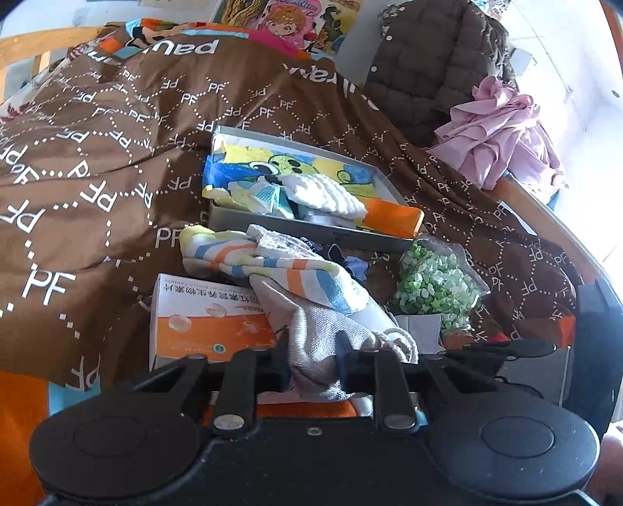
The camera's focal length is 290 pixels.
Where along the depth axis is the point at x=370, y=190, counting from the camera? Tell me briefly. 588 mm from the camera.
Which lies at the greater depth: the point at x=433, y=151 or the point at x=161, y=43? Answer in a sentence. The more distant is the point at x=433, y=151.
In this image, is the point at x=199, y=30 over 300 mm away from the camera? yes
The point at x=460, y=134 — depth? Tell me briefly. Roughly 631 mm from the viewpoint.
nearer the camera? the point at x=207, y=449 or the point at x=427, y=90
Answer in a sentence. The point at x=207, y=449 is the nearer one.
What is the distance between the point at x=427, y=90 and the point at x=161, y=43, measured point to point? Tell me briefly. Roughly 802 mm.
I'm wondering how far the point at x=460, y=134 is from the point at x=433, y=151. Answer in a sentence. They're about 89 mm apart.
